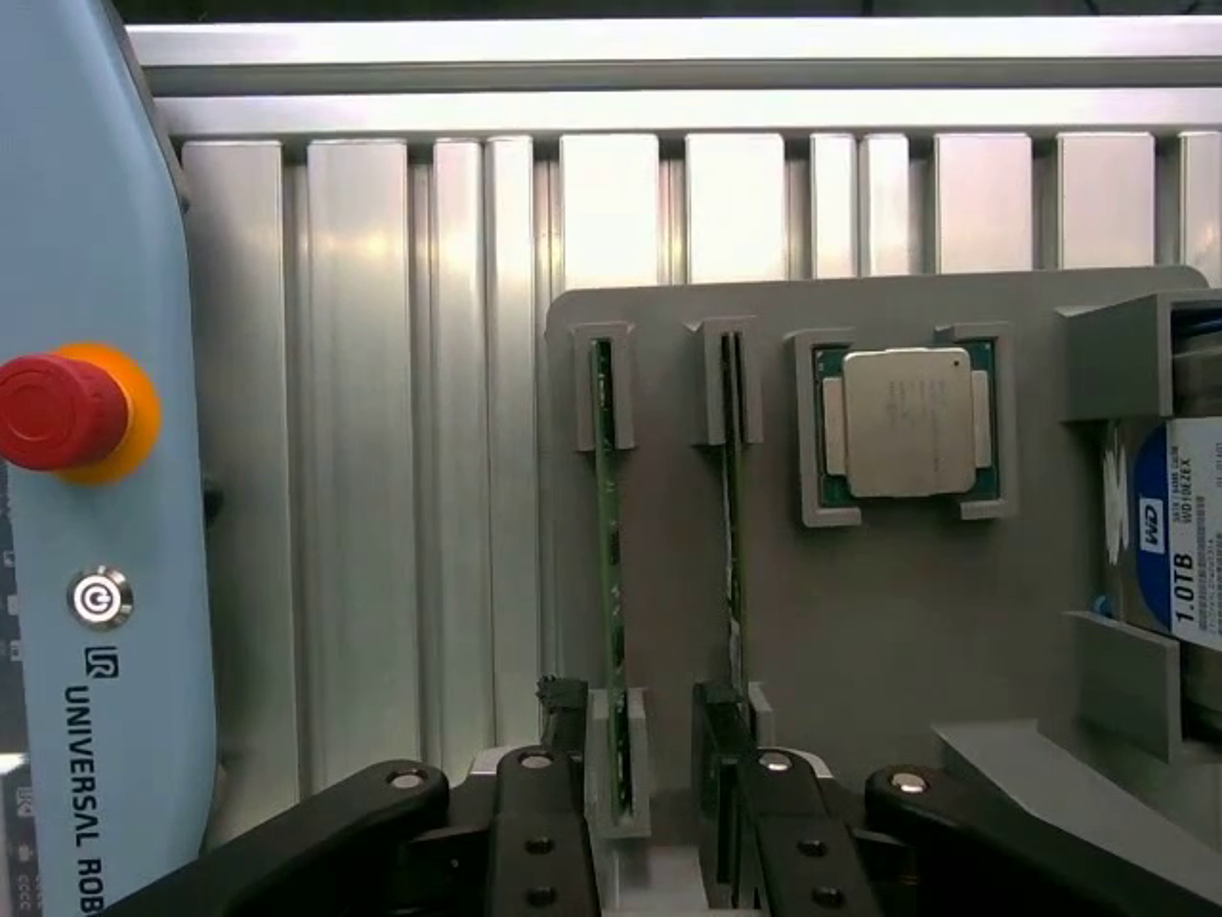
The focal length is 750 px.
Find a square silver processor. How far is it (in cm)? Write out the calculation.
Pixel: (909, 430)
Opposite edges: (906, 350), (913, 495)
Apparent size = √((913 - 906)² + (495 - 350)²) = 145 px
Physical size ≈ 4.2 cm
Depth = focal length · physical size / apparent size = 750 · 4.2 / 145 = 21.7 cm
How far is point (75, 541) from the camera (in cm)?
19.9
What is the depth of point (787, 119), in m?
0.236
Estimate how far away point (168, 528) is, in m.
0.200
